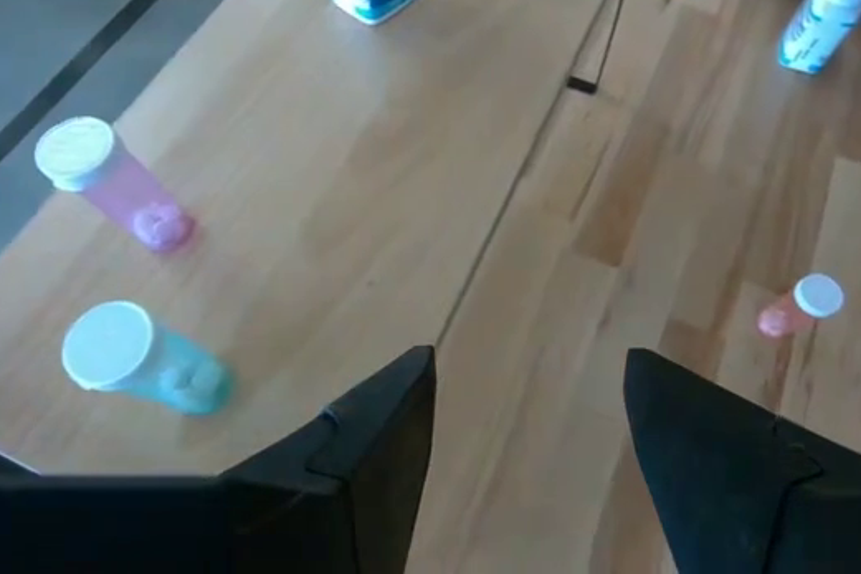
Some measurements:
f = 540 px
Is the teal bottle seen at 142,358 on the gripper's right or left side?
Left, that's it.

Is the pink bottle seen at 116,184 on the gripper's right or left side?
Left, that's it.

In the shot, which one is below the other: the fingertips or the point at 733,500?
The point at 733,500 appears below the fingertips in the shot.

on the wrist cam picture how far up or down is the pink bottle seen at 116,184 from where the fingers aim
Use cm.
About 2.2 centimetres up.

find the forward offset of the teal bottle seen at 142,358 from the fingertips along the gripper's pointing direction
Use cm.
Around 4.2 centimetres forward.

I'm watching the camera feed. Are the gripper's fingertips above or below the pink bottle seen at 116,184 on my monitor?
In the image, the gripper's fingertips are below the pink bottle seen at 116,184.

